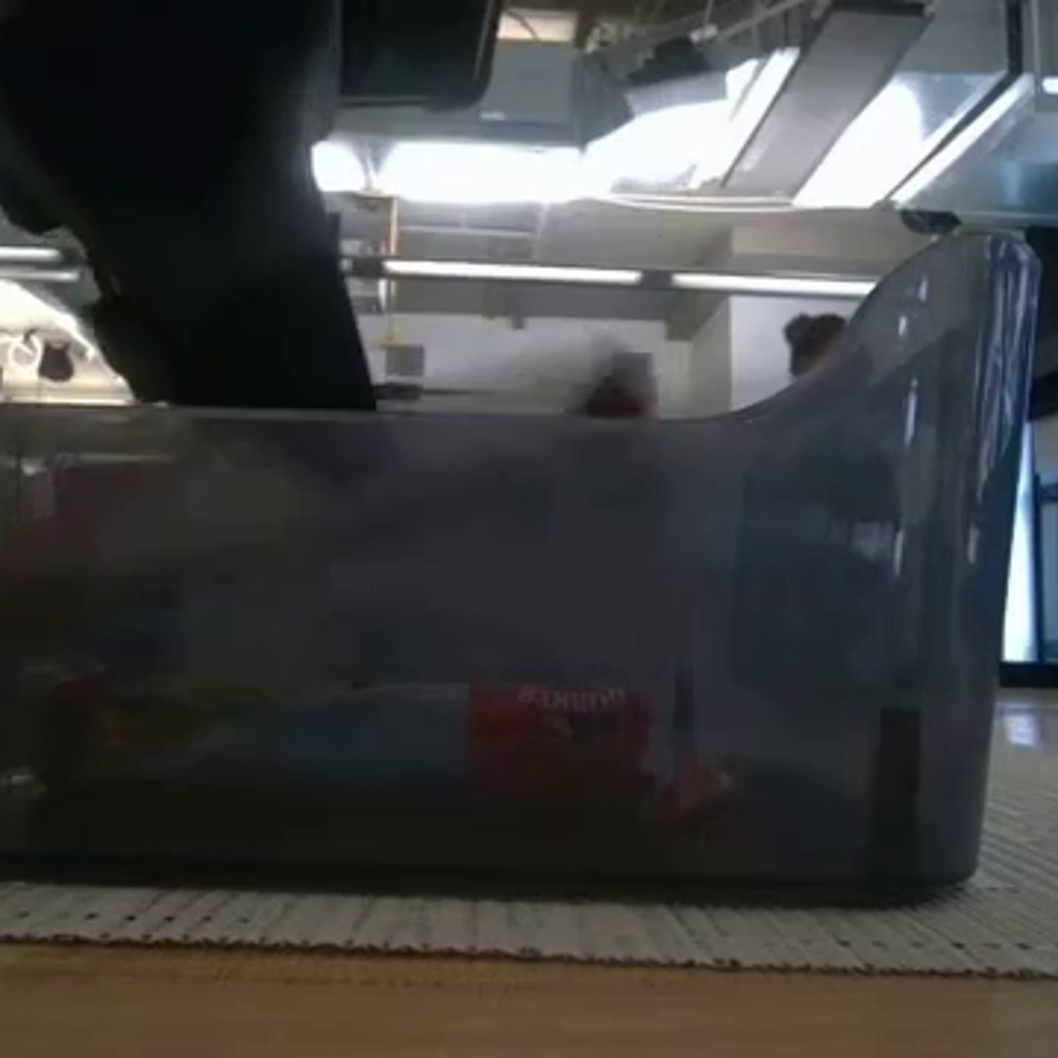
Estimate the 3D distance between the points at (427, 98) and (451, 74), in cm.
0.9
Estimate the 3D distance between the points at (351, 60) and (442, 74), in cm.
2.2
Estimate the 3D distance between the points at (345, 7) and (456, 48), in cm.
2.8
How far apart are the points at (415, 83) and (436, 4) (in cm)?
2.3
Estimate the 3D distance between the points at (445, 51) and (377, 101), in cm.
2.1
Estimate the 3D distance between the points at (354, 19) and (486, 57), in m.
0.032
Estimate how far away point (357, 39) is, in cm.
21.0
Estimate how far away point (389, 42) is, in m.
0.213
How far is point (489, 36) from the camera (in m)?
0.214
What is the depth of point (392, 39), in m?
0.212
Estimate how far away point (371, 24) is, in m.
0.207
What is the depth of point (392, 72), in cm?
22.1
